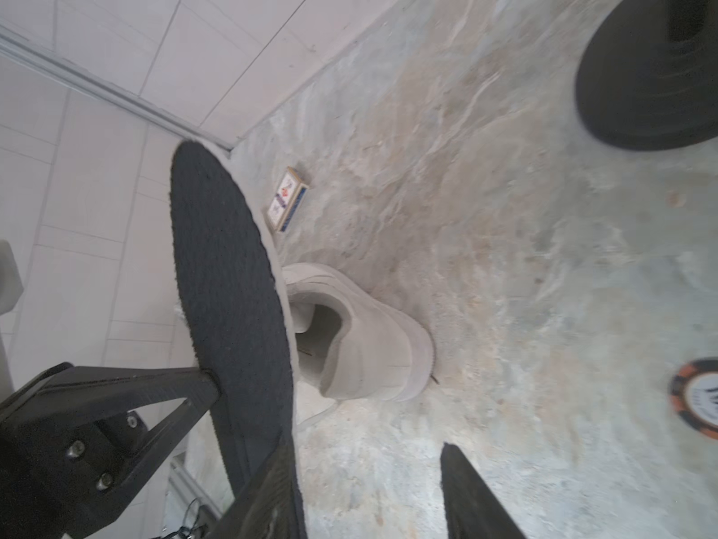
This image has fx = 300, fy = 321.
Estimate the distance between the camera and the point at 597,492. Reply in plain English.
Estimated at 7.3 inches.
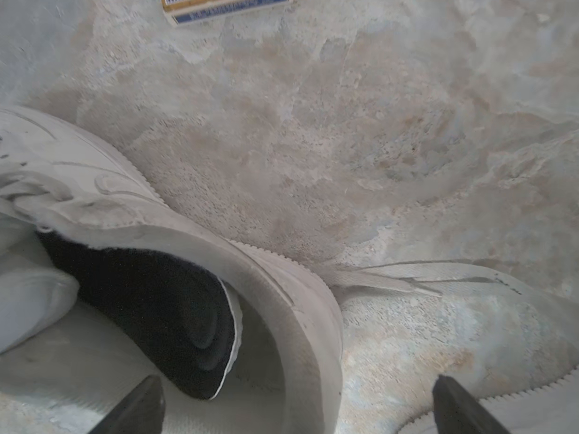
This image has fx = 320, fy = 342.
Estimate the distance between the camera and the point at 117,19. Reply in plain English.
Estimated at 9.3 inches.
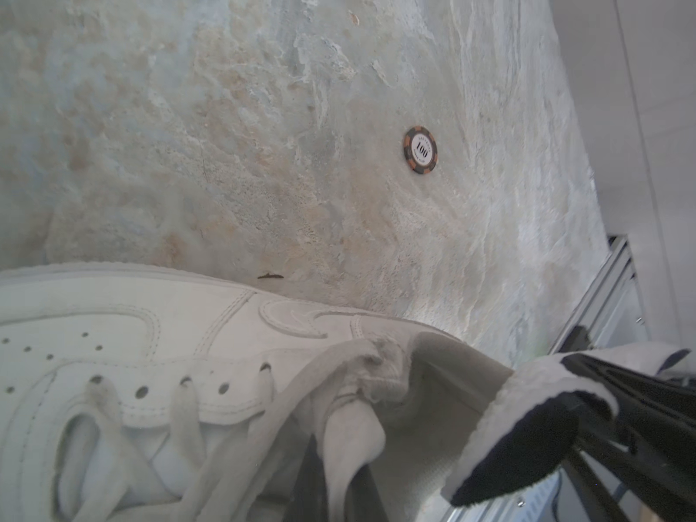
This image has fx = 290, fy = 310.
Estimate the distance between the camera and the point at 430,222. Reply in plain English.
Estimated at 11.0 inches.
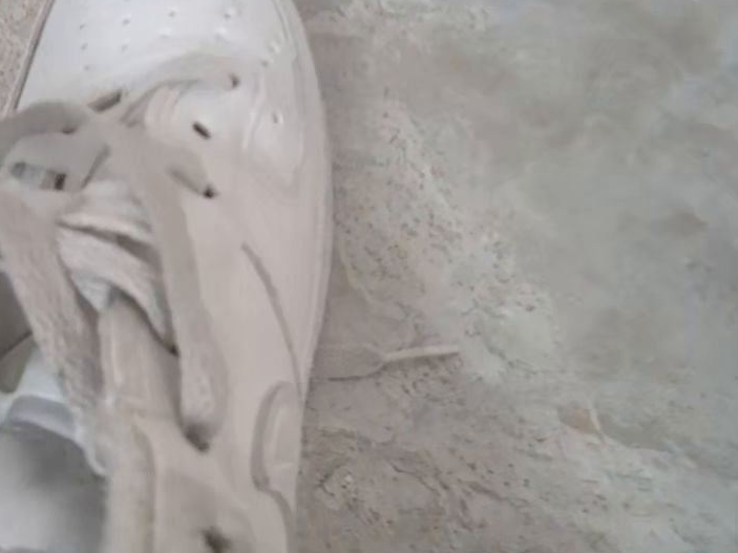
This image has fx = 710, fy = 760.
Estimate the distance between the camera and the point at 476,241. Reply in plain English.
Estimated at 8.2 inches.
